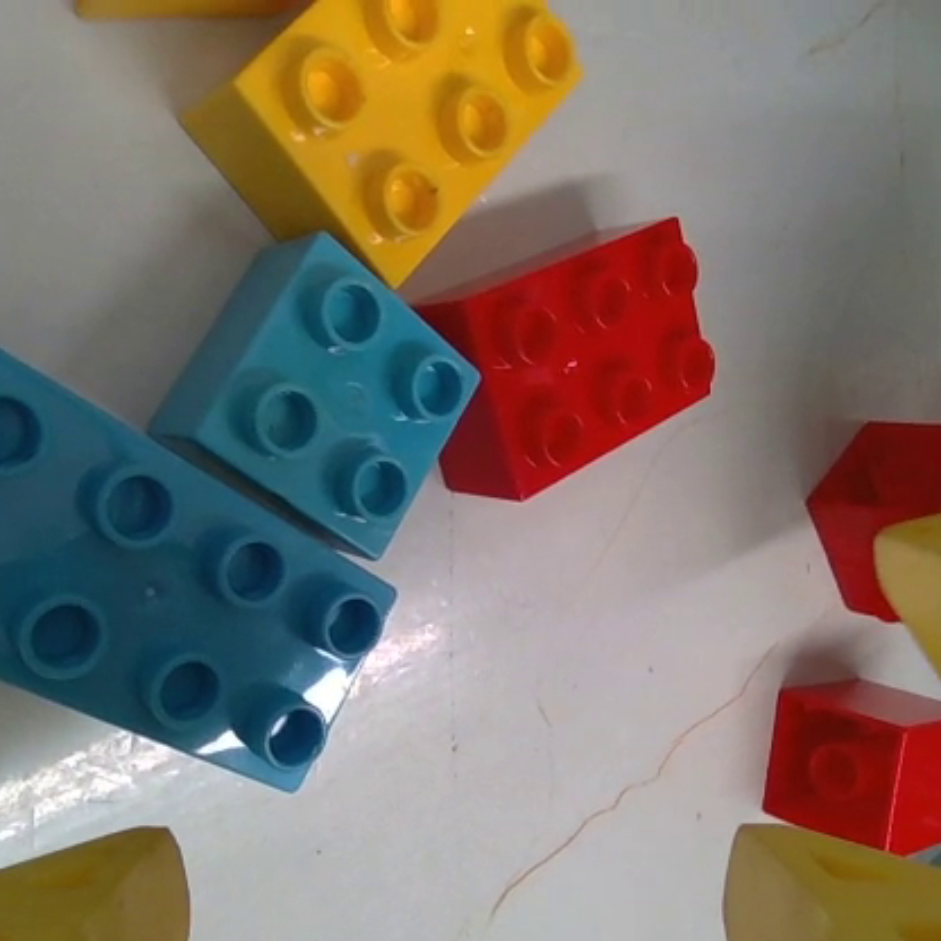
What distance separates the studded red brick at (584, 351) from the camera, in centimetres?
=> The depth is 13.9cm.
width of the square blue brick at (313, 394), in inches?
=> 1.4in or so.
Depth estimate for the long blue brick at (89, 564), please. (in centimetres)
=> The long blue brick at (89, 564) sits about 9.9cm away.
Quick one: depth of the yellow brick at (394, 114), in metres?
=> Looks like 0.114m.
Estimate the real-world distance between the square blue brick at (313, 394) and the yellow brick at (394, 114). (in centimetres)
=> Estimated: 3.9cm.
